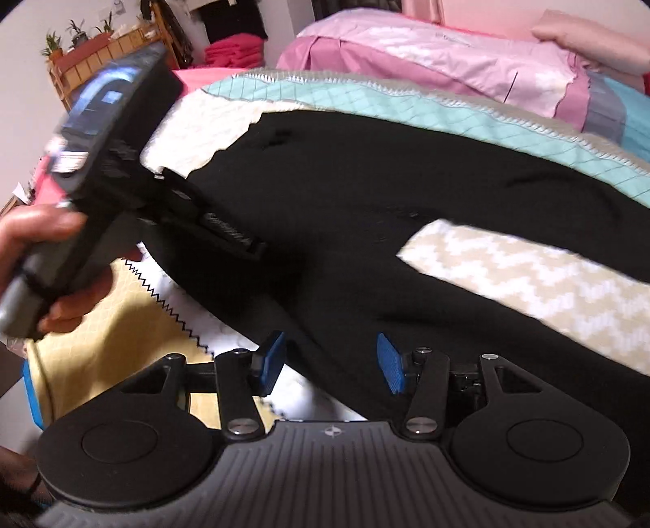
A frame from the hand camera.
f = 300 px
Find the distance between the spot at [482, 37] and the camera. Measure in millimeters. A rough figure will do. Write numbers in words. seven hundred seventy-one millimetres
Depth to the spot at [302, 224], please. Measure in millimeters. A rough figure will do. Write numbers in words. two hundred fifty-nine millimetres
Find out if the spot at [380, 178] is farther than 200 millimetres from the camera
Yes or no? yes
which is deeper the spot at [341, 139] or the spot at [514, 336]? the spot at [341, 139]
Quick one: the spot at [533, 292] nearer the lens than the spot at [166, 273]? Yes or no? yes
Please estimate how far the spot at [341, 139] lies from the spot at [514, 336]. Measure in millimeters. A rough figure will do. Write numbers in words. two hundred seventy-eight millimetres
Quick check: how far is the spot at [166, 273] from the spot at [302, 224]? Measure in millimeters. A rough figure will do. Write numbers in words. one hundred twenty-eight millimetres
